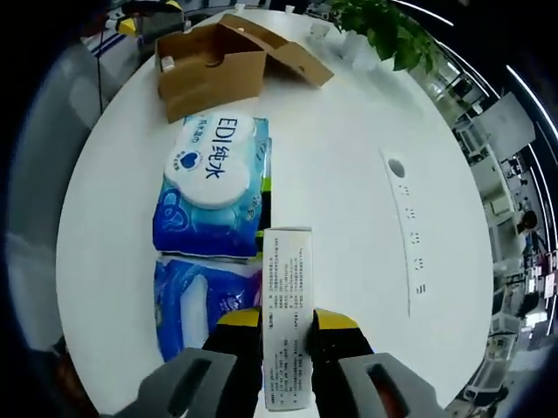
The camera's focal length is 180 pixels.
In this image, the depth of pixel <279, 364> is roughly 7.6 cm.
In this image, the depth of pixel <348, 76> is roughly 35.9 cm.
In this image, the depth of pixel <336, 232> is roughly 21.4 cm.
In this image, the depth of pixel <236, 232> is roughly 13.6 cm.
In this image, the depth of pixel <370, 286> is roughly 20.7 cm.
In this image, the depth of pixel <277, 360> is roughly 7.7 cm.
